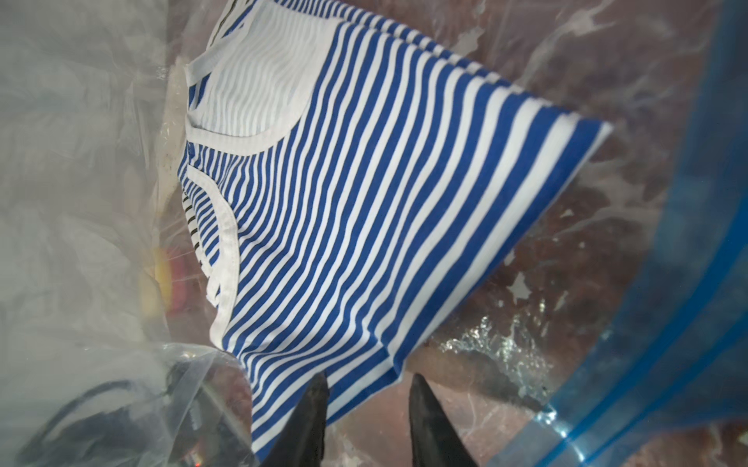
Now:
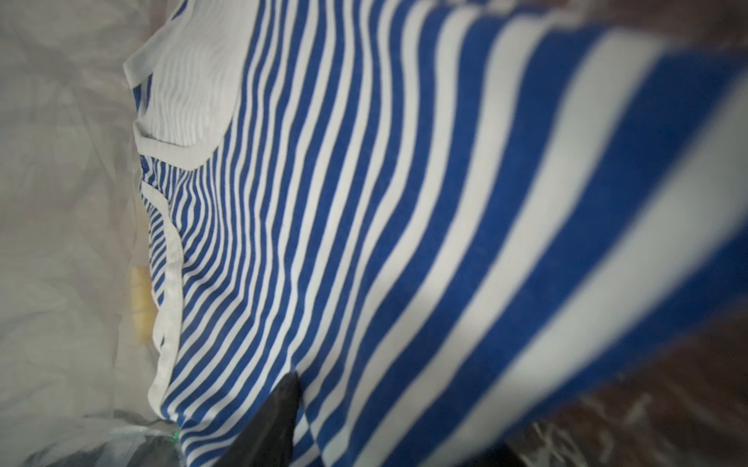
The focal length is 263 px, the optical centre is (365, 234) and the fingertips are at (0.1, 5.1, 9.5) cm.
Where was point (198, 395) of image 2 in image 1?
[256, 327]
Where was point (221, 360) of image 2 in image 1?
[275, 300]
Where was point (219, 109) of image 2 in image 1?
[288, 110]
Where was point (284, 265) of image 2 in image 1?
[341, 219]
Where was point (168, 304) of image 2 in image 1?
[225, 261]
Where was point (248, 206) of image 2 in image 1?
[307, 182]
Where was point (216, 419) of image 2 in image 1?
[273, 341]
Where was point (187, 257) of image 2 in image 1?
[240, 225]
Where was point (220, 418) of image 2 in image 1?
[277, 340]
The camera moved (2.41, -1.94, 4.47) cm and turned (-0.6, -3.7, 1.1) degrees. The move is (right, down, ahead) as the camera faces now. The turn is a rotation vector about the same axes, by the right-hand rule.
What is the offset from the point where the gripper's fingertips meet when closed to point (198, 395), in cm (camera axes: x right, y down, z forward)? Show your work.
Same point in image 1: (256, 327)
Lens distortion: small
With the camera's turn undone = (256, 327) rotated by (0.6, 3.7, -1.1) degrees = (277, 324)
Shift in x = 277 - 198 = 79 px
Pixels from centre = 277 - 365 = -88 px
Depth = (focal length * move right - pixels from centre * move ahead) / shift = (263 * 2.41 - (-88) * 4.47) / 79 = (633.83 - (-393.36)) / 79 = 1027.19 / 79 = 13.0 cm
Right of the camera ~ -8.3 cm
Down from the camera ~ 7.4 cm
Offset = (right, down, depth) - fingertips = (-8.3, 7.4, 13.0) - (0.1, 5.1, 9.5) = (-8.4, 2.3, 3.5) cm
Would the fingertips close on that exact spot? no
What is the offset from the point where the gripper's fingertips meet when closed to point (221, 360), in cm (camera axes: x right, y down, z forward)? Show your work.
Same point in image 1: (275, 300)
Lens distortion: small
With the camera's turn undone = (275, 300) rotated by (0.6, 3.7, -1.1) degrees = (295, 297)
Shift in x = 295 - 221 = 74 px
Pixels from centre = 295 - 365 = -70 px
Depth = (focal length * move right - pixels from centre * move ahead) / shift = (263 * 2.41 - (-70) * 4.47) / 74 = (633.83 - (-312.9)) / 74 = 946.73 / 74 = 12.8 cm
Right of the camera ~ -7.0 cm
Down from the camera ~ 5.7 cm
Offset = (right, down, depth) - fingertips = (-7.0, 5.7, 12.8) - (0.1, 5.1, 9.5) = (-7.1, 0.6, 3.3) cm
Would the fingertips close on that exact spot? no
